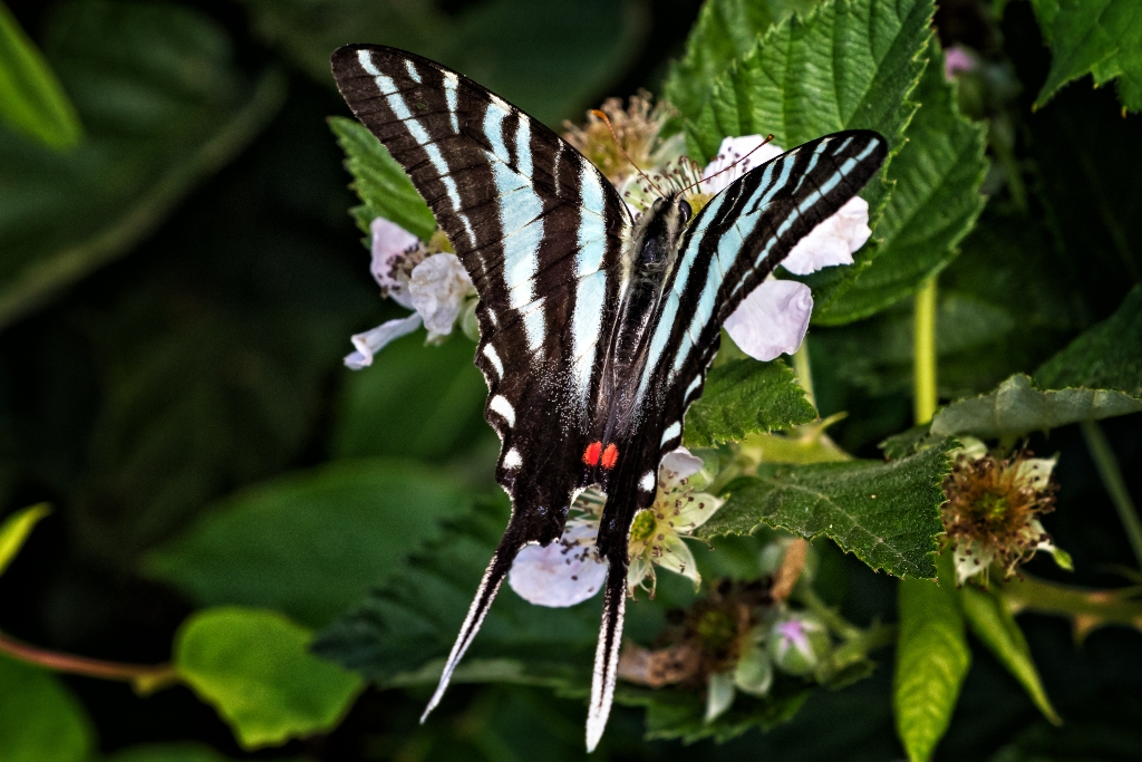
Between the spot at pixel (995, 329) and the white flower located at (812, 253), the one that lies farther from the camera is the spot at pixel (995, 329).
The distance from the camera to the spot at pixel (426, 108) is 166mm.
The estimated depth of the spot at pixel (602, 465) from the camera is 169mm.
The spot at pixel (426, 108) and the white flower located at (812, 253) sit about 41mm from each other.
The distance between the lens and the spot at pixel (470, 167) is 169mm.
